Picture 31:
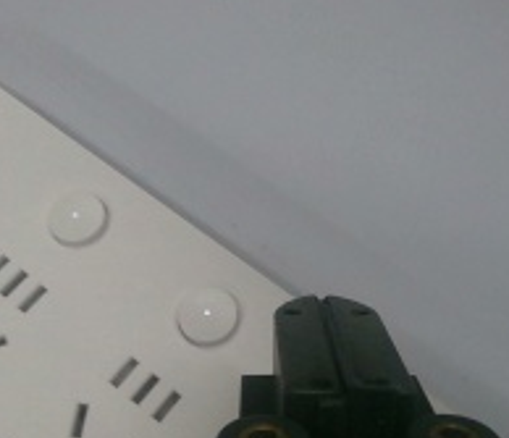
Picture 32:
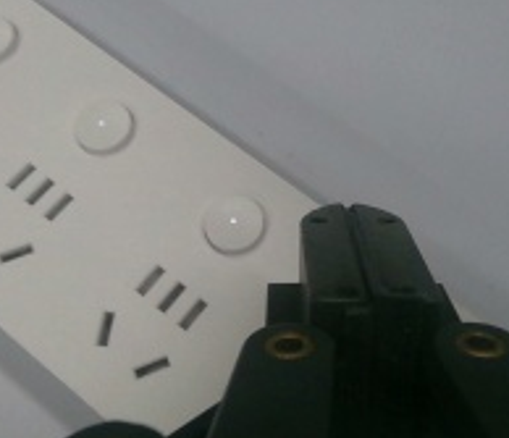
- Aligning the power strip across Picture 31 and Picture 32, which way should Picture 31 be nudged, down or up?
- up
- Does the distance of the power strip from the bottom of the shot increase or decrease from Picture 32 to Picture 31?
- decrease
